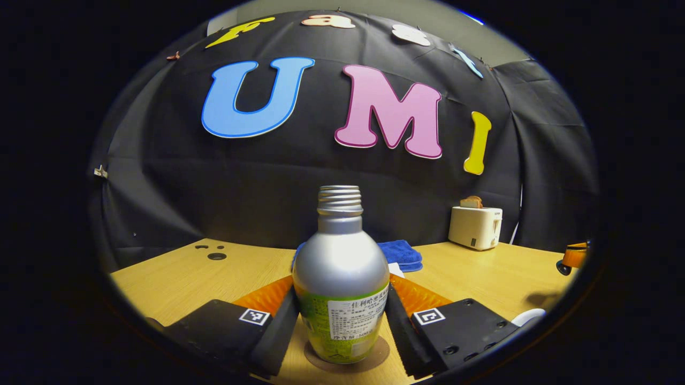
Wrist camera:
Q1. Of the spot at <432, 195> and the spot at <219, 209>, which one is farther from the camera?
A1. spot at <432, 195>

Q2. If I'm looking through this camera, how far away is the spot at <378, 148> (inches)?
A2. 17.9

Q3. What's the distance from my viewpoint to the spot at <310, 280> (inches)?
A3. 3.2

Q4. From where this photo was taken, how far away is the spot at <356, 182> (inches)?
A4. 18.5

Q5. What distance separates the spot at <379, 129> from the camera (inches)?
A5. 17.3

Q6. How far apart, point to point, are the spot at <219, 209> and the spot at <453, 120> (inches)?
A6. 33.7

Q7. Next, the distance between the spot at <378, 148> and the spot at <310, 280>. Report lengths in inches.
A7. 17.4

